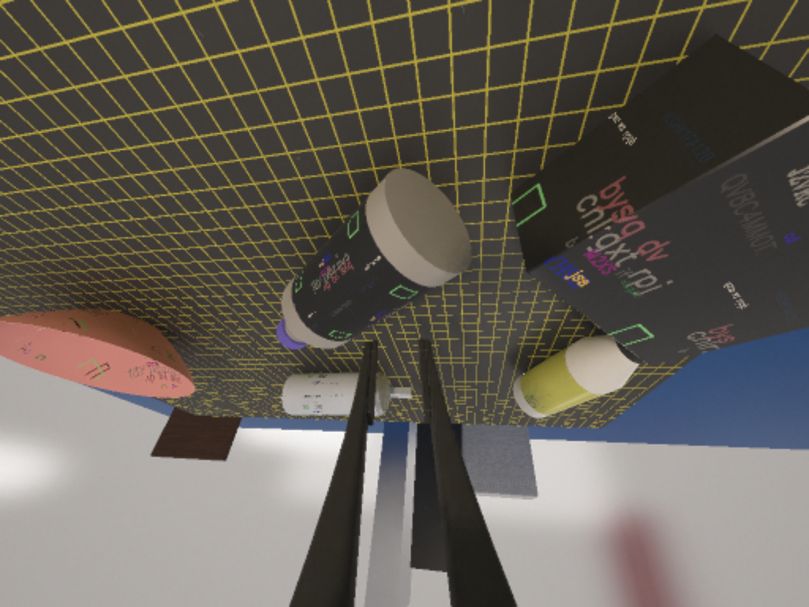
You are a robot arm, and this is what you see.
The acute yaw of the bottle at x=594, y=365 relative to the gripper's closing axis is 74°.
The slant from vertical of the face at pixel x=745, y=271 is 90°.
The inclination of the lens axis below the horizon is 35°.
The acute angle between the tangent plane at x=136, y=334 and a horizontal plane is 42°.
